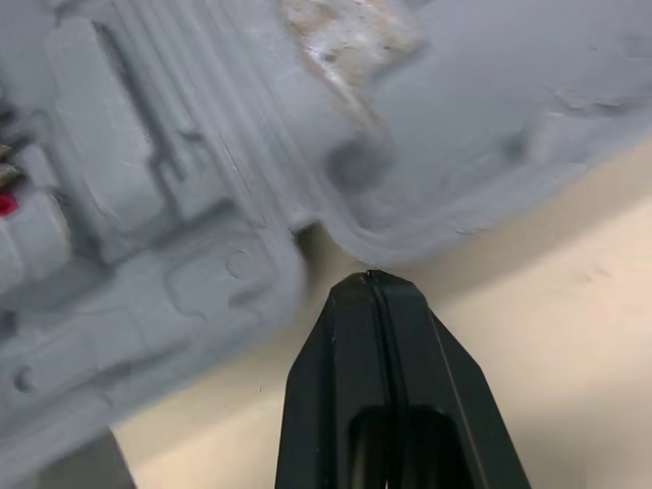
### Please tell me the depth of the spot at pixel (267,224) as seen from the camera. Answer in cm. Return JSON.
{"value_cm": 10}

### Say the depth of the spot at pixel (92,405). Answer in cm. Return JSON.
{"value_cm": 10}

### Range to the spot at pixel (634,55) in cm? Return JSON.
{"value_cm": 10}

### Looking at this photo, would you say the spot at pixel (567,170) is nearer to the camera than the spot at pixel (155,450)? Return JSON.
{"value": true}

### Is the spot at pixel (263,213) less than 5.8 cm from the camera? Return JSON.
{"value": false}

